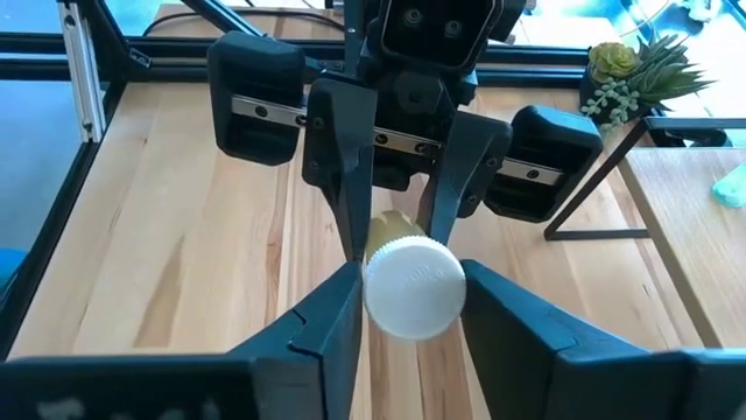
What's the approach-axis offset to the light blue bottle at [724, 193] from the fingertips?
17 centimetres more.

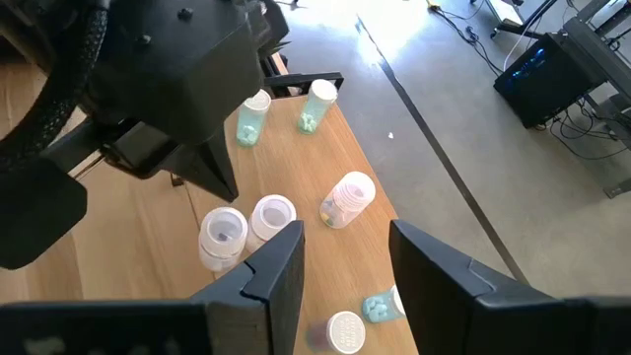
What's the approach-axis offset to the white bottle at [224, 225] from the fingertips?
11 centimetres more.

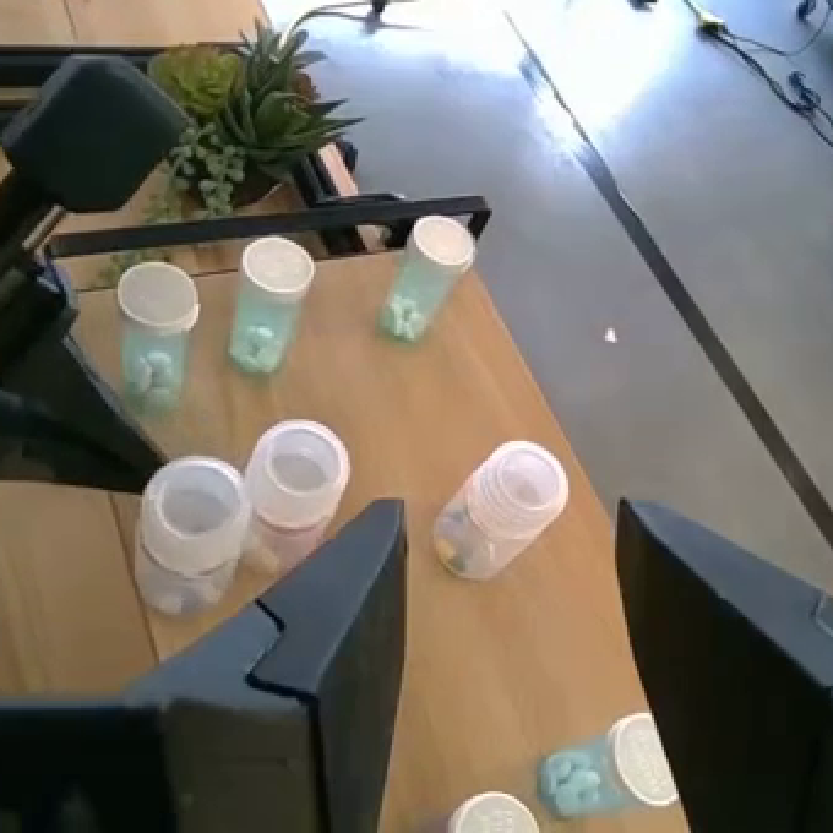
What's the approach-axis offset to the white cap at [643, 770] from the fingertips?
9 centimetres more.

